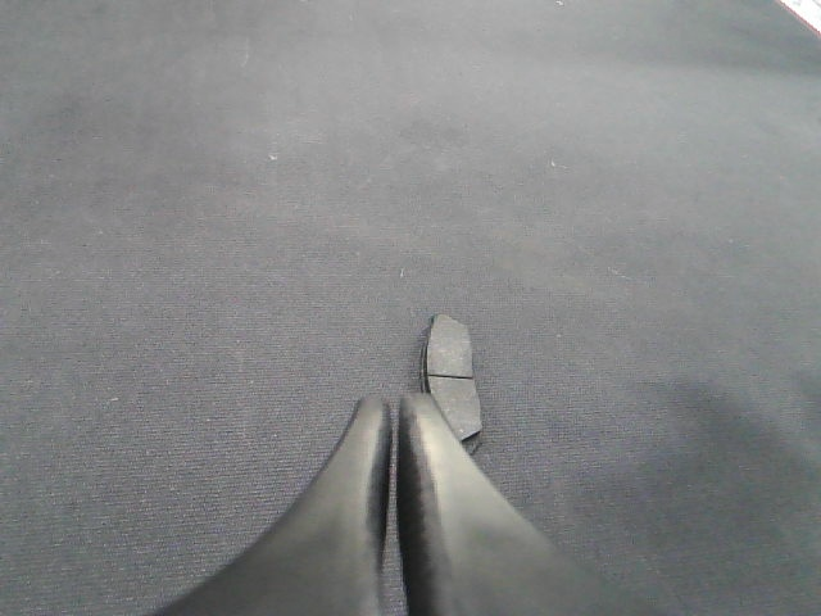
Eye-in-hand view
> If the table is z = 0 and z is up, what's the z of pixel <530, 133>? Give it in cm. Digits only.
0.0
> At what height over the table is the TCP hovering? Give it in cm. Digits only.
24.3
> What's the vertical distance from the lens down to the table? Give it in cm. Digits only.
35.0
